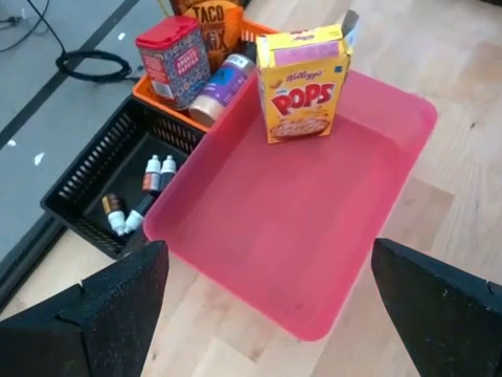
> Determine whether the gripper fingers lie to the left or right of the black basket at pixel 123,178 in image coordinates.
right
> The tray at pixel 286,209 is where the black basket at pixel 123,178 has to end up. Which way does it move, left or right?
right
